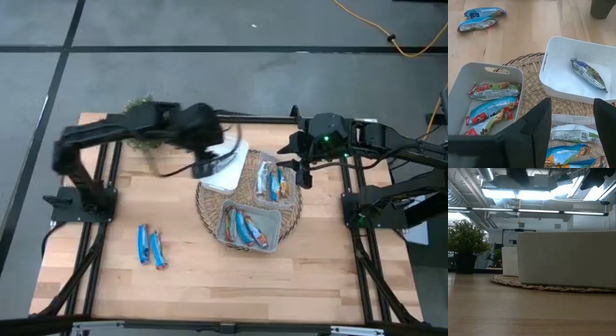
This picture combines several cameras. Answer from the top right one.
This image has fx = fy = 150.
1. So how far away from us is pixel (480, 133) in this picture?
Approximately 13.4 inches
2. Work out how far the green-and-silver granola bar at pixel (588, 74) is from the camera's viewpoint.
Approximately 15.4 inches
3. Which one is closer up, pixel (605, 116) or pixel (485, 70)?
Pixel (605, 116)
4. Estimate the camera's range to pixel (450, 119).
Approximately 13.4 inches
5. What's the depth to pixel (529, 85)?
Approximately 16.5 inches
6. Where along the depth axis is pixel (538, 74), counting from the camera?
Approximately 17.0 inches
7. Camera distance of pixel (524, 101)?
Approximately 15.7 inches
